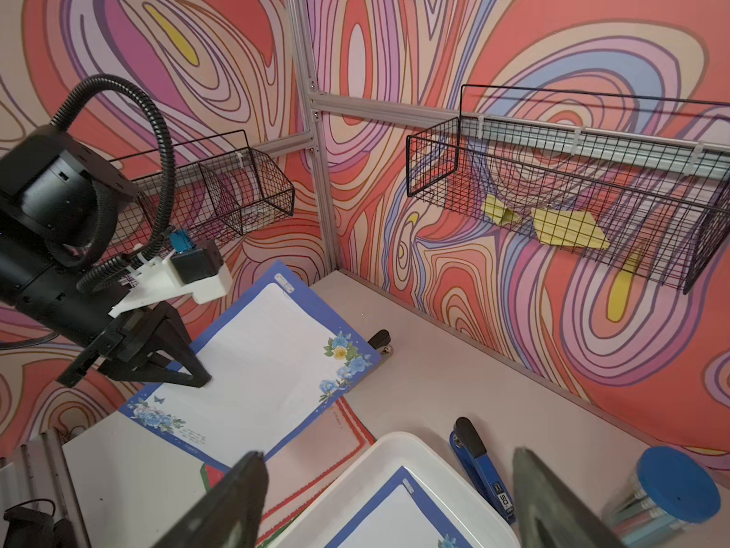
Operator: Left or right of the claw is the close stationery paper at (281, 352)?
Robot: Left
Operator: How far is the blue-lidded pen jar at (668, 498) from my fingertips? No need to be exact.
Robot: 40 cm
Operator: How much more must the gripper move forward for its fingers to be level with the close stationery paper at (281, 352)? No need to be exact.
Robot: 23 cm
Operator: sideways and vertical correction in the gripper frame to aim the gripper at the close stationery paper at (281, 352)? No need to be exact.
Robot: Left: 13 cm, then down: 13 cm
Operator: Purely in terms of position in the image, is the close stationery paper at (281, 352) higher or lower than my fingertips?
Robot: Higher
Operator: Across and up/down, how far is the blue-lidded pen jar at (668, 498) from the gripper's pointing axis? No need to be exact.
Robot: Right: 29 cm, then down: 24 cm
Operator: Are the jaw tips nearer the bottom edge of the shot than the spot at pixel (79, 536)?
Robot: No
